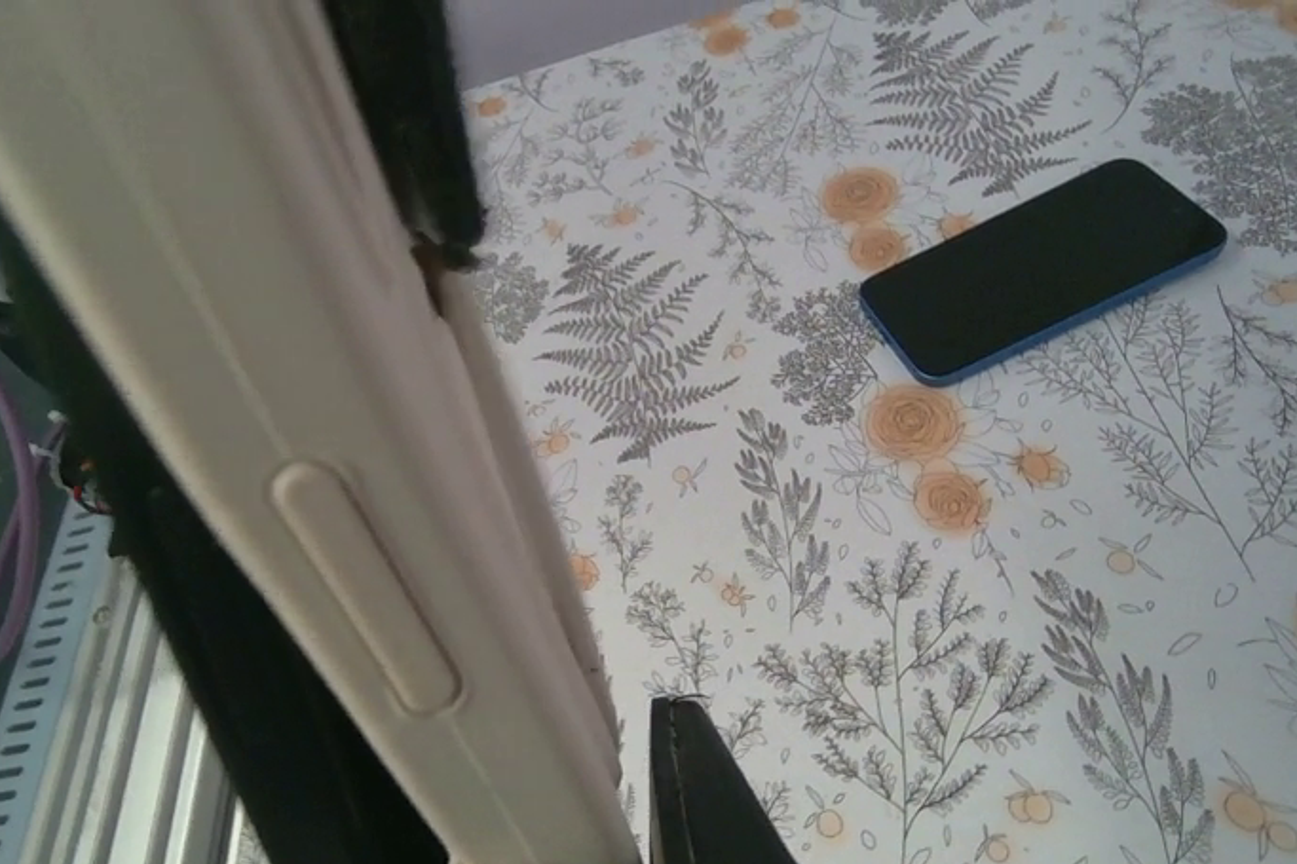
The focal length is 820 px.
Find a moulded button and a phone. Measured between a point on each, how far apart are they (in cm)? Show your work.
Moulded button: at (316, 504), depth ≈ 4.1 cm
Phone: at (1109, 236), depth ≈ 37.0 cm
Difference in the image plane ≈ 26.9 cm
Depth difference = 37.0 - 4.1 = 32.9 cm
Total distance = √(difference in the image plane² + depth difference²) = √(26.9² + 32.9²) = 42.5 cm
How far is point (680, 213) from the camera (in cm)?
46.5
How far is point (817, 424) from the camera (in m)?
0.374
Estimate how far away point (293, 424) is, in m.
0.040
